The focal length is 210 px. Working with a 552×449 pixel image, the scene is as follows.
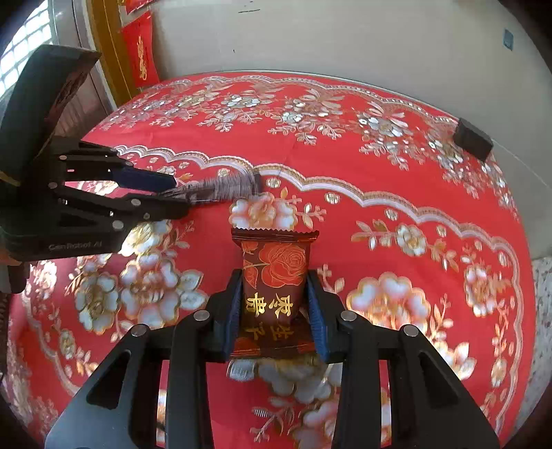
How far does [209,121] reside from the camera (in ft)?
0.819

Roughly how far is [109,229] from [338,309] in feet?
0.396

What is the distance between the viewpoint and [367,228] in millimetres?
147

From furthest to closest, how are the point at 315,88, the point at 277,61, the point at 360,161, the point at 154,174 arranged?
the point at 277,61 > the point at 315,88 > the point at 360,161 > the point at 154,174

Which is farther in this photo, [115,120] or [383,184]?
[115,120]

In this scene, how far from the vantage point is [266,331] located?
0.097 m

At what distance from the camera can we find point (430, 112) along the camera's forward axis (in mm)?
273

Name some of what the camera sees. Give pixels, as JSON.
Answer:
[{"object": "black box", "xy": [472, 137]}]

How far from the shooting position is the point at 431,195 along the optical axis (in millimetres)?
161

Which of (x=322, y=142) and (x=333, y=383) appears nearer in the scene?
(x=333, y=383)

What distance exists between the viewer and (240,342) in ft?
0.318

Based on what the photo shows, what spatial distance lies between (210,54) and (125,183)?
46.4cm

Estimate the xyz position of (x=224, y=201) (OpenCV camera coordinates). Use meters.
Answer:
(-0.039, -0.020, 0.168)

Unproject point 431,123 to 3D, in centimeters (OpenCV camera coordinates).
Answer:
(26.0, -16.9, 24.7)

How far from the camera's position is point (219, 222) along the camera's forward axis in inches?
6.17

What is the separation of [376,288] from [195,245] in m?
0.129

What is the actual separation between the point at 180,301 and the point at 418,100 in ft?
1.648

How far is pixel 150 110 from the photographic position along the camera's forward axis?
314 mm
